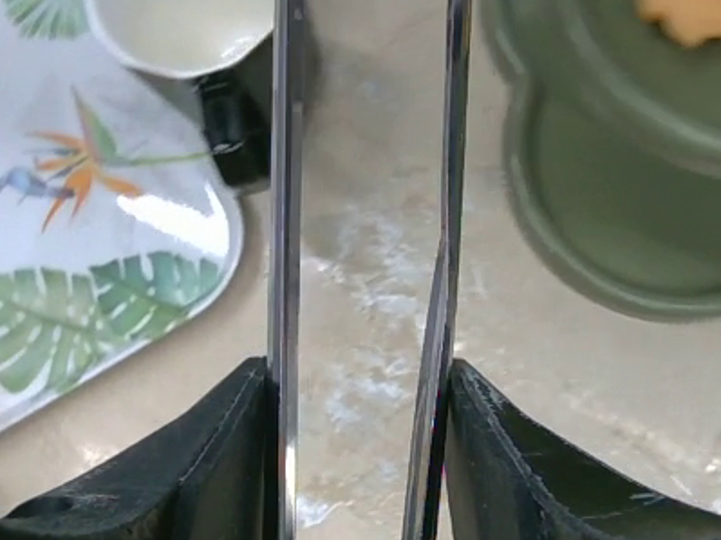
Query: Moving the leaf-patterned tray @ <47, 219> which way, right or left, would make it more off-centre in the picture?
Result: left
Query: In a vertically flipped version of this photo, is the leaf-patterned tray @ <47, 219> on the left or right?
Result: left
